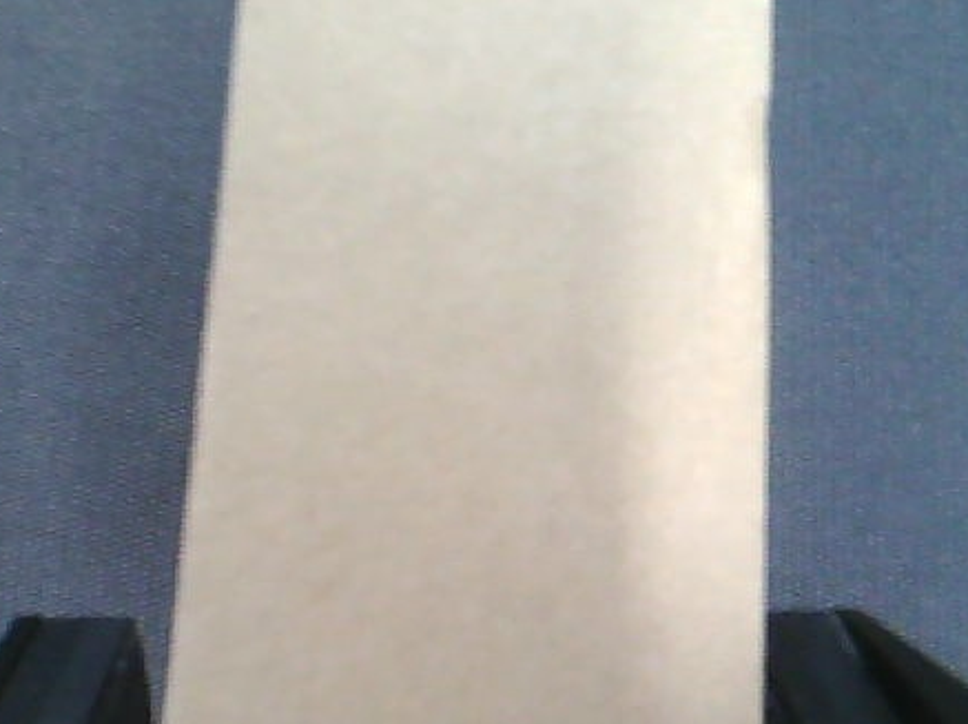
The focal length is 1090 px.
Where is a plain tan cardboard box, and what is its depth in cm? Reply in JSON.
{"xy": [464, 722], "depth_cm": 8.7}
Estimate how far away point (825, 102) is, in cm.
28.4
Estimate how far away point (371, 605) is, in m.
0.09
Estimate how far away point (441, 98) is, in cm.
9.6
